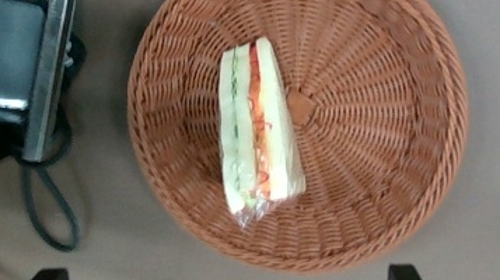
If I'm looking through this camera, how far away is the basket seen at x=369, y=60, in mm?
491 mm

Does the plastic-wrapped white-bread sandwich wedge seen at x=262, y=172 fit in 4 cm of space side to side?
no

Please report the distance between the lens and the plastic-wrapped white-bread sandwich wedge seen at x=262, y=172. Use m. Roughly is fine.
0.42 m

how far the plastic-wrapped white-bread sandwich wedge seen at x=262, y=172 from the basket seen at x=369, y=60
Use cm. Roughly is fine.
15 cm

